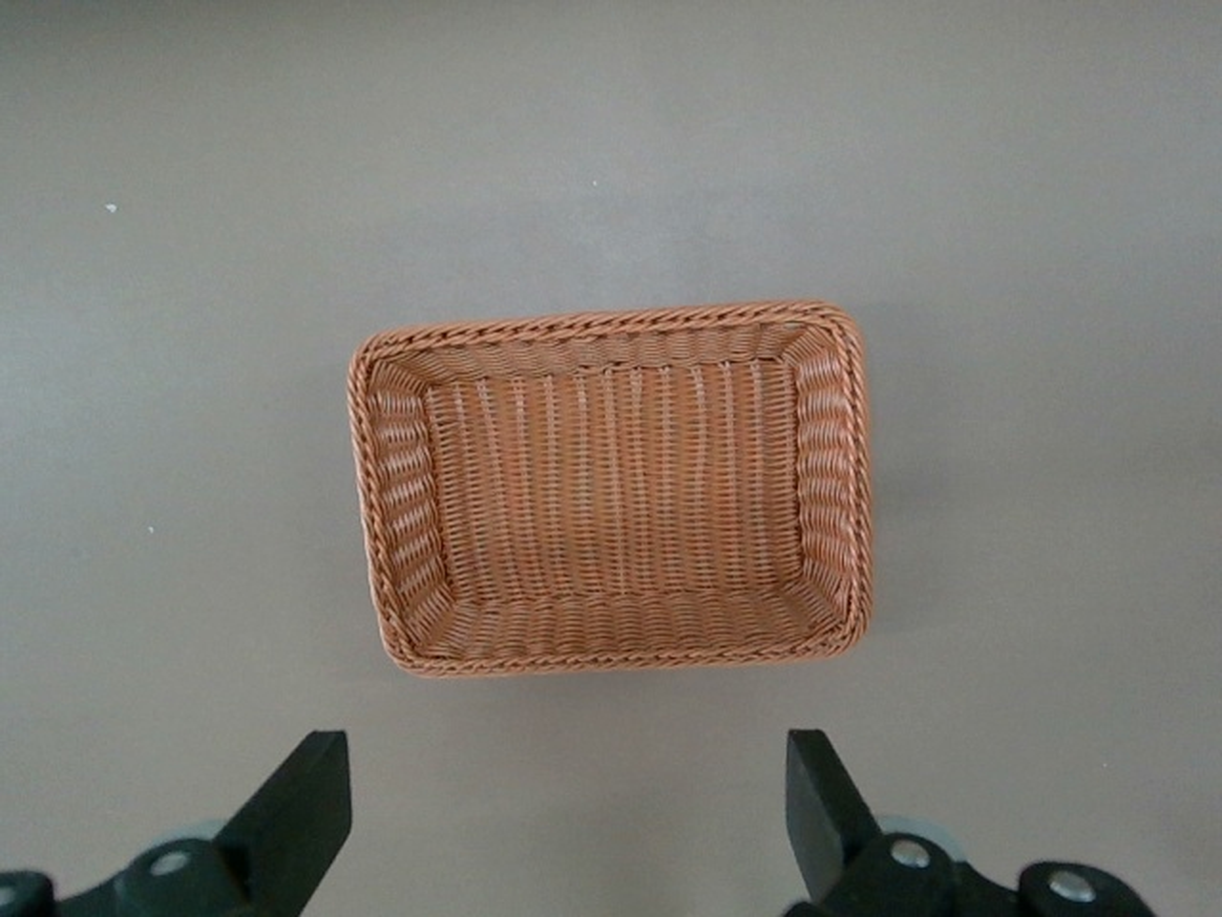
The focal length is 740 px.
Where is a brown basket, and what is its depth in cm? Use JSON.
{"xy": [600, 488], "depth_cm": 55.5}
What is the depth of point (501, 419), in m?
0.55
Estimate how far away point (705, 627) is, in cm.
52.7
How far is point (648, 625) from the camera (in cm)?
53.4
